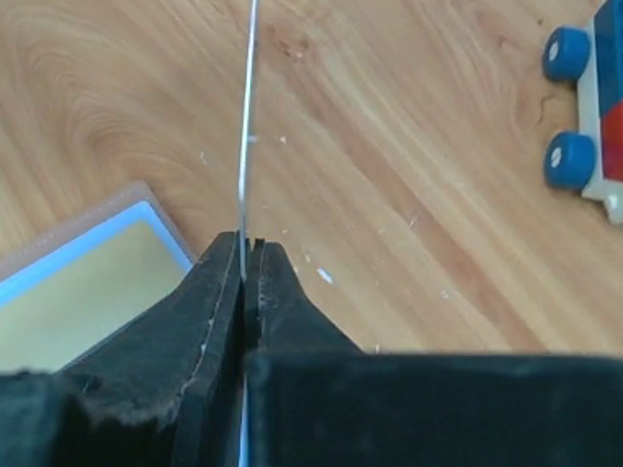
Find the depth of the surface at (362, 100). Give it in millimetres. Approximately 351 millimetres.
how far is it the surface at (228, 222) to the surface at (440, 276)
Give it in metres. The distance is about 0.099 metres.
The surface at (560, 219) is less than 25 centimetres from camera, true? no
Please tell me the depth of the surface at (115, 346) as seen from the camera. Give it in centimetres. Estimated at 9.0 centimetres.
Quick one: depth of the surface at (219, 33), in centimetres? Roughly 35.4 centimetres.
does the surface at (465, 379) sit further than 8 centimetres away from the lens no
